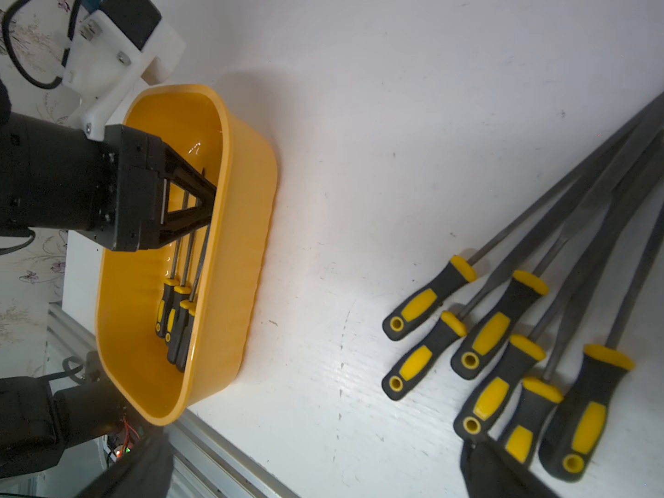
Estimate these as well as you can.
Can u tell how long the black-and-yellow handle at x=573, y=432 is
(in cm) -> 6.0
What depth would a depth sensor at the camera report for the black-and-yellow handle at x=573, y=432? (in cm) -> 14.0
